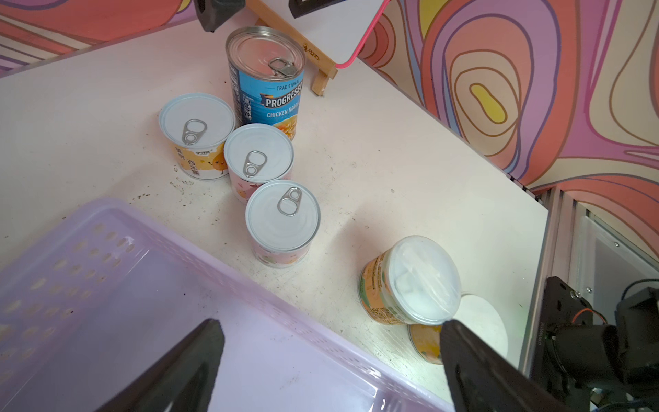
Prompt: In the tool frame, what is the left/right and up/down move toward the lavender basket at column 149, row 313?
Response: Left 6.7 inches, down 3.9 inches

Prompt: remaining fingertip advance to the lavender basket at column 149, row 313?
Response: Approximately 3.4 inches

